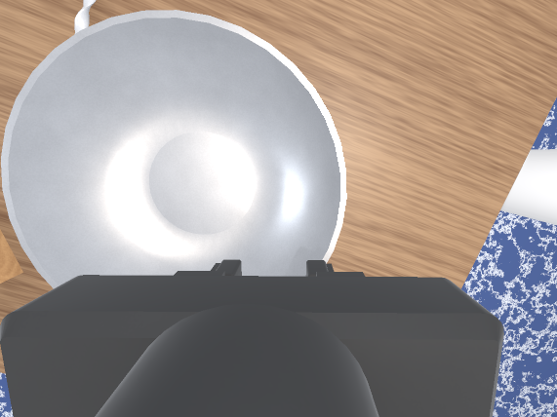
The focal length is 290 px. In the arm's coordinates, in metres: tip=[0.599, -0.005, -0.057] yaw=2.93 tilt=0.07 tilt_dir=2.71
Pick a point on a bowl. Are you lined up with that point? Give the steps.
Bowl: at (171, 154)
Where the gripper would land: (273, 256)
Offset right in the picture ≈ -0.061 m
Offset up in the picture ≈ 0.061 m
Picture right, in the arm's axes = (cos(yaw), sin(yaw)) = (cos(2.93), sin(2.93)) = (-0.978, 0.210)
Picture up, in the arm's axes = (-sin(yaw), cos(yaw)) = (-0.210, -0.978)
Move = offset right × picture right + offset up × picture up = -0.061 × (-0.978, 0.210) + 0.061 × (-0.210, -0.978) = (0.047, -0.072) m
New position = tip + move = (0.599, -0.005) + (0.047, -0.072) = (0.646, -0.077) m
Length of the move = √(0.047² + (-0.072)²) = 0.086 m
Lined up (within 0.02 m)? 0.086 ≥ 0.02, so no
